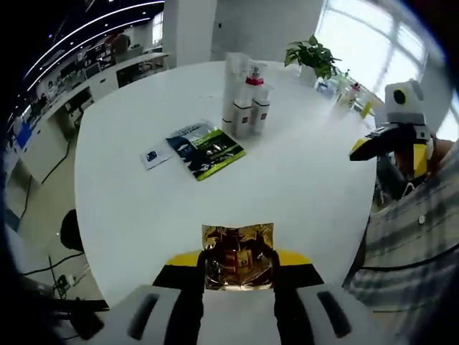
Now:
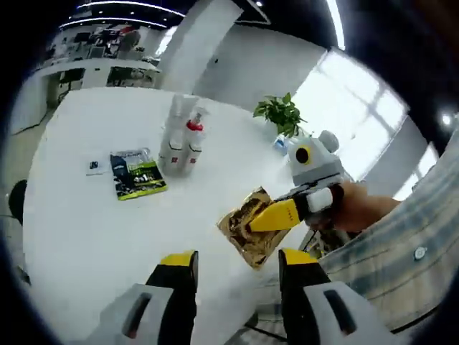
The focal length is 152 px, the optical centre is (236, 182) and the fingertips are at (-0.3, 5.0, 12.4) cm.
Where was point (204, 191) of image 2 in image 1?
[283, 145]
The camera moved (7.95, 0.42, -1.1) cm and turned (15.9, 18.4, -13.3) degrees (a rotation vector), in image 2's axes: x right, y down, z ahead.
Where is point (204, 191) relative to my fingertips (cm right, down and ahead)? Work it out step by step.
In image 1: (283, 145)
Lens distortion: too large to triangulate
Depth ≈ 37.5 cm
Right of the camera = (x − centre x) × depth ÷ focal length = (204 − 236) × 37.5 ÷ 152 = -7.9 cm
Down from the camera = (y − centre y) × depth ÷ focal length = (191 − 182) × 37.5 ÷ 152 = 2.2 cm
From the fingertips = (right, down, depth) − fingertips = (-7.9, 2.2, 37.5) − (-0.3, 5.0, 12.4) = (-7.6, -2.8, 25.1) cm
Between the fingers? no
